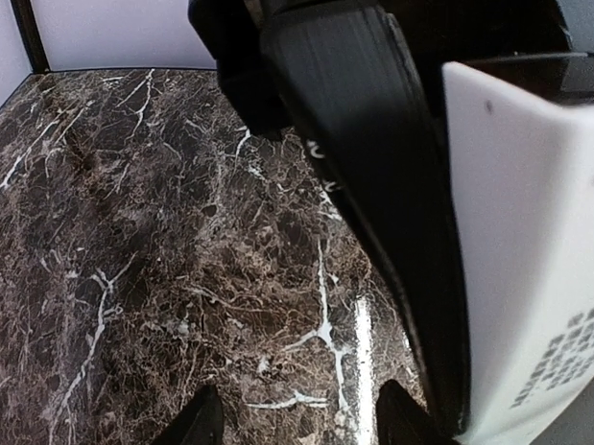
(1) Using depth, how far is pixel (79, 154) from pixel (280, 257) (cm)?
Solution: 30.9
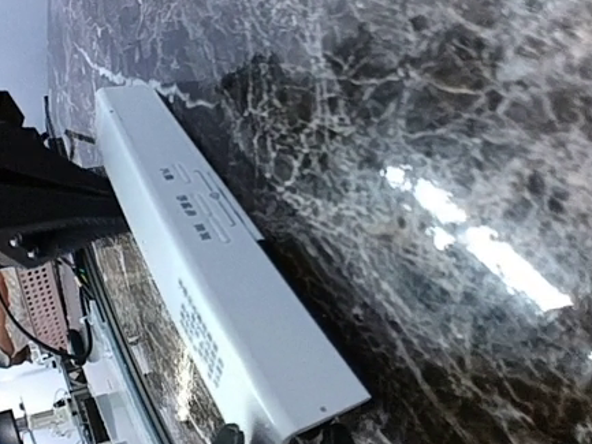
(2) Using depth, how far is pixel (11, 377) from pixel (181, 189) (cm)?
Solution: 386.8
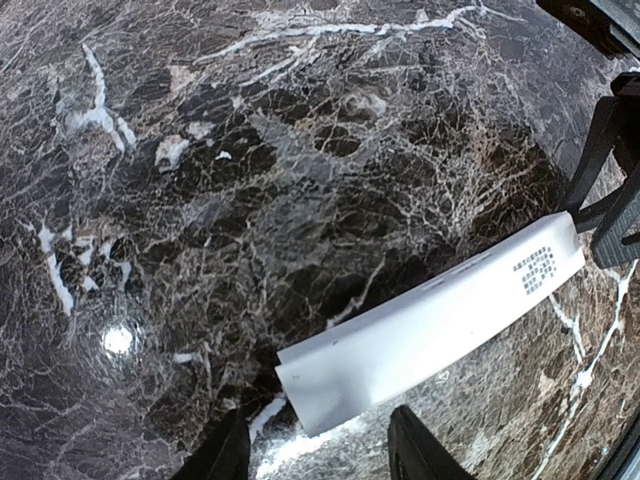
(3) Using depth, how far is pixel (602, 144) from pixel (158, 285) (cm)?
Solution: 21.8
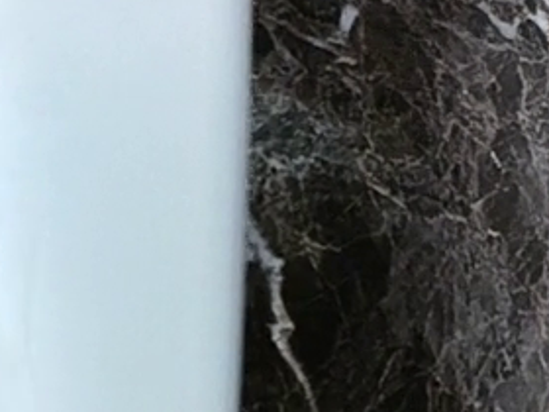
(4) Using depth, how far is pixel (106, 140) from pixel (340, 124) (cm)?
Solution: 10.4
